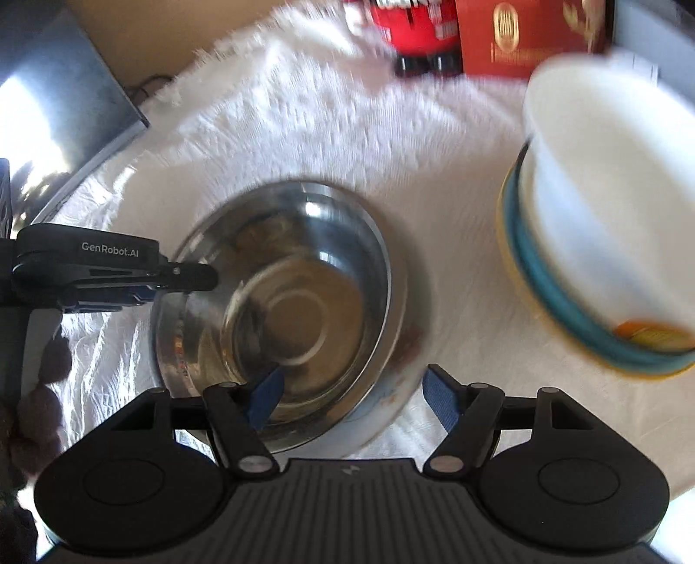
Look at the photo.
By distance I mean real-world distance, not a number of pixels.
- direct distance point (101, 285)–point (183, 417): 12.9 centimeters
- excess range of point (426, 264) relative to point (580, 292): 10.8 centimeters
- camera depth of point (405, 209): 24.1 centimeters
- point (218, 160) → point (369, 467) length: 37.6 centimeters
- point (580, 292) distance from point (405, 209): 15.7 centimeters
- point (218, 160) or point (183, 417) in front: Point (183, 417)
